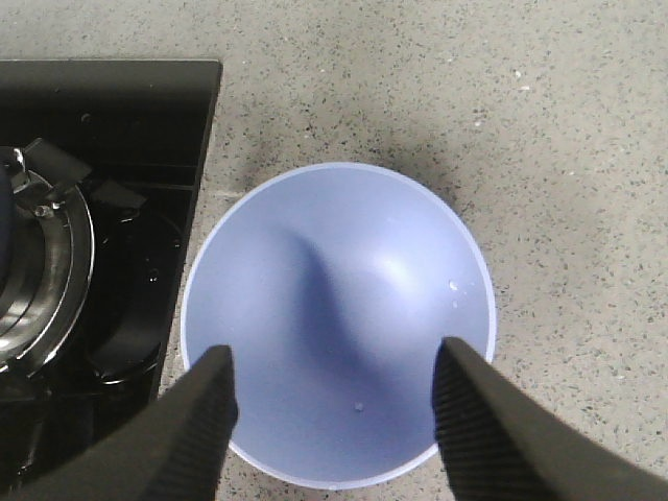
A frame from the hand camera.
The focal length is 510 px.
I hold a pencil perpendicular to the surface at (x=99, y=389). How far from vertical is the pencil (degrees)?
1
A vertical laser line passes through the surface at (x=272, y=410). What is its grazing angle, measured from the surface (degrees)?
30
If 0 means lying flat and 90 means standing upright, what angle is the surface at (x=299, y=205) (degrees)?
76
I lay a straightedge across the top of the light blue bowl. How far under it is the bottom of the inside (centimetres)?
6.4
